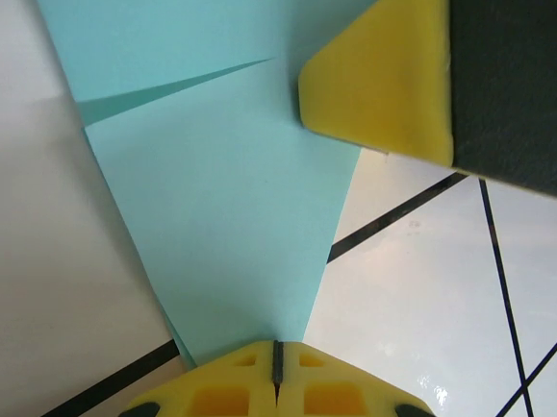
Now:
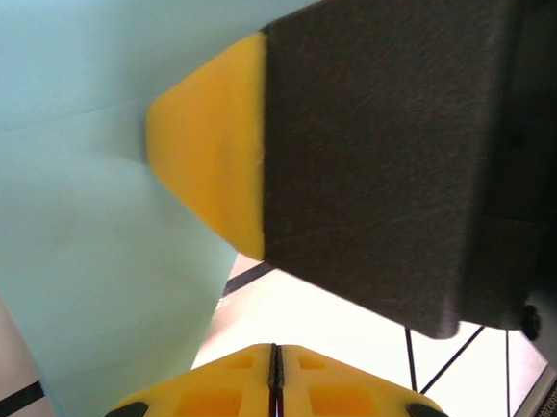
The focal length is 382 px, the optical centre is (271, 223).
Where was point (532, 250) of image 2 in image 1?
out of view
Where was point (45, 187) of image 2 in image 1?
[161, 155]
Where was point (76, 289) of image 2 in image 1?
[192, 254]
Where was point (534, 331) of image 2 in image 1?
moved
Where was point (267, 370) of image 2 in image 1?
on the gripper
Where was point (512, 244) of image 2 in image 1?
out of view
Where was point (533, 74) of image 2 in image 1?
out of view
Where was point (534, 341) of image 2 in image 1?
out of view
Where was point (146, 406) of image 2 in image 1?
on the gripper
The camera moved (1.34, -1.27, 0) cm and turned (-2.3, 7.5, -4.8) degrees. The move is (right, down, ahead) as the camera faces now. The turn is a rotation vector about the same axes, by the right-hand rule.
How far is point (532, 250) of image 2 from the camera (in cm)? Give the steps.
In image 1: out of view, so can't triangulate
Depth by eye: about 6.0 cm
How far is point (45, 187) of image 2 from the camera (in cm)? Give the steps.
In image 1: (161, 155)
Lens distortion: small
Without the rotation = (161, 155) rotated by (2.3, -7.5, 4.8) degrees = (110, 124)
Disparity in x = 110 - 45 = 65 px
Pixels from centre = 110 - 271 = -161 px
Depth = (focal length * move right - pixels from centre * move ahead) / disparity = (382 * 1.34 - (-161) * 0) / 65 = (511.88 - 0) / 65 = 511.88 / 65 = 7.9 cm
